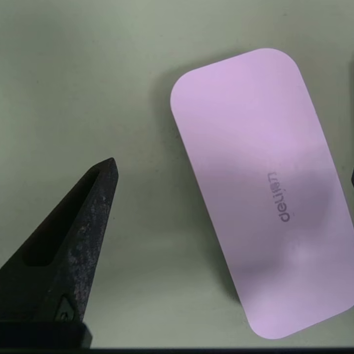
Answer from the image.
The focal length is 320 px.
**Question:** How long is the flat white rounded case at x=269, y=191 in actual size, in mm? Answer in a sentence.
**Answer:** The overall length of the flat white rounded case at x=269, y=191 works out to 130mm.

**Question:** Where along the depth axis is the flat white rounded case at x=269, y=191, counting from the camera, in mm? Answer in a sentence.
**Answer:** Judging by eye, the flat white rounded case at x=269, y=191 is 137mm from the camera.

**Question:** how wide would u say the flat white rounded case at x=269, y=191 is
Measure in mm. Answer in a sentence.
**Answer:** To fit around the flat white rounded case at x=269, y=191, the fingers should spread 60mm.

